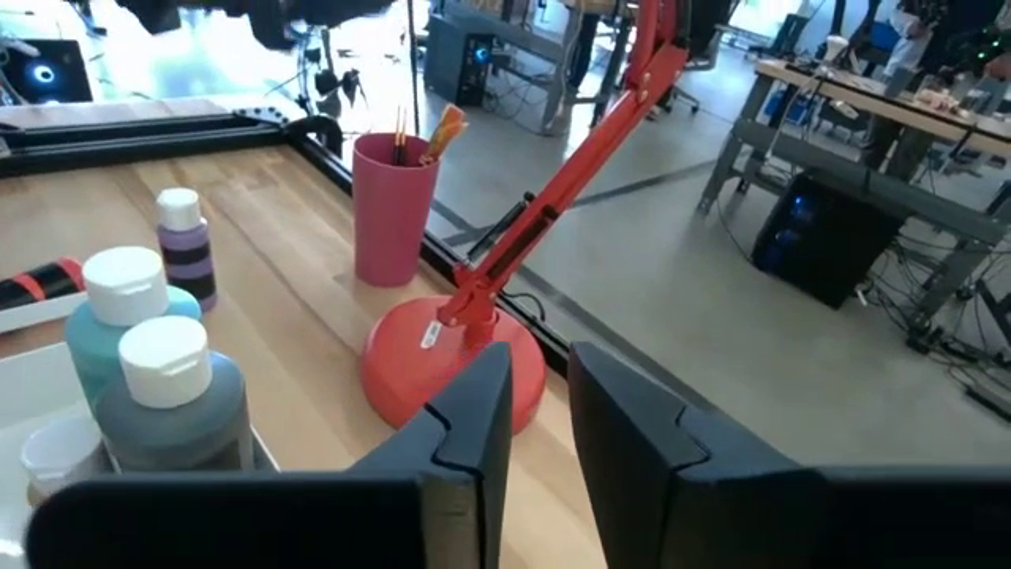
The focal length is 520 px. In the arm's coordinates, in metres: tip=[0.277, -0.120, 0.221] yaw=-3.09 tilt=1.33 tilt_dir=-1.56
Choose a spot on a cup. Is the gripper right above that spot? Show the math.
Cup: pixel (392, 207)
Where the gripper would land: below the image
Gap right in the image ≈ -0.085 m
Gap up in the image ≈ 0.325 m
Image right, in the arm's axes = (cos(yaw), sin(yaw)) = (cos(-3.09), sin(-3.09)) = (-0.999, -0.052)
Image up, in the arm's axes = (-sin(yaw), cos(yaw)) = (0.052, -0.999)
Move = gap right × image right + gap up × image up = -0.085 × (-0.999, -0.052) + 0.325 × (0.052, -0.999) = (0.102, -0.320) m
Target = tip + move = (0.277, -0.120) + (0.102, -0.320) = (0.379, -0.440) m
Distance to move = √(0.102² + (-0.320)²) = 0.336 m
Lined up (within 0.02 m)? 0.336 ≥ 0.02, so no
